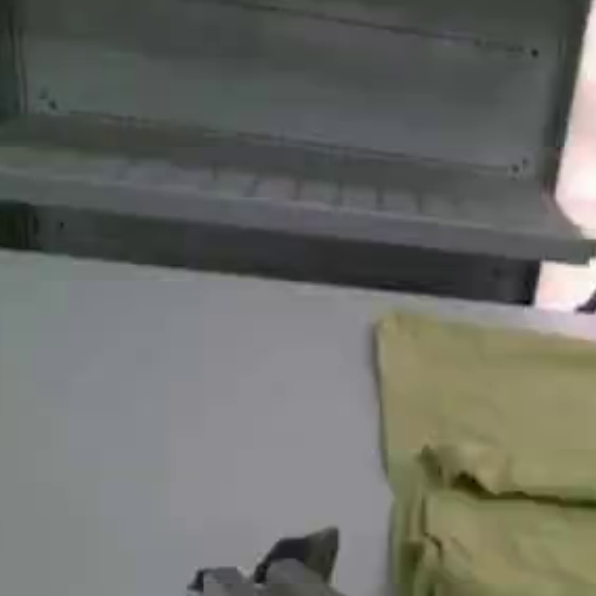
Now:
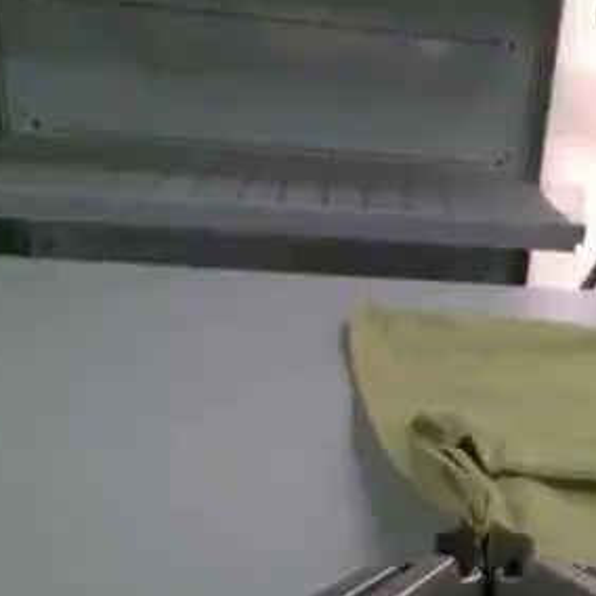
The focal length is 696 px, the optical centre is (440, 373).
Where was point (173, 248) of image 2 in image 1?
[183, 238]
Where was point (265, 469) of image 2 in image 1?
[268, 492]
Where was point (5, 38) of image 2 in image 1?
[26, 19]
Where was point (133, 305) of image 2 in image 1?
[141, 307]
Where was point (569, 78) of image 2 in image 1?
[591, 88]
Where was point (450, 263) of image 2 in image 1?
[460, 267]
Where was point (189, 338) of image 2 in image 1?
[197, 346]
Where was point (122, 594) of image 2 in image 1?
out of view
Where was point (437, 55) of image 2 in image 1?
[459, 58]
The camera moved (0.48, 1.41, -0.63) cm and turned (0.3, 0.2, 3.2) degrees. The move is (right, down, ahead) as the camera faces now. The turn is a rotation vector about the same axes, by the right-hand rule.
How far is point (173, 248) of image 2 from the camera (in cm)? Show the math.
In image 1: (183, 238)
Lens distortion: small
Without the rotation = (183, 238) rotated by (-0.3, -0.2, -3.2) degrees = (173, 256)
Parallax in y = 256 - 248 = 8 px, too small to triangulate
Depth by eye: about 121.4 cm
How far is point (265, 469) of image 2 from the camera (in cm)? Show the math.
In image 1: (268, 492)
Lens distortion: small
Without the rotation = (268, 492) rotated by (-0.3, -0.2, -3.2) degrees = (272, 505)
Parallax in y = 505 - 469 = 36 px
Pixels from centre = 505 - 373 = 132 px
Depth = (focal length * move down - pixels from centre * move ahead) / parallax = (696 * 1.41 - 132 * (-0.63)) / 36 = (981.36 - (-83.16)) / 36 = 1064.52 / 36 = 29.6 cm
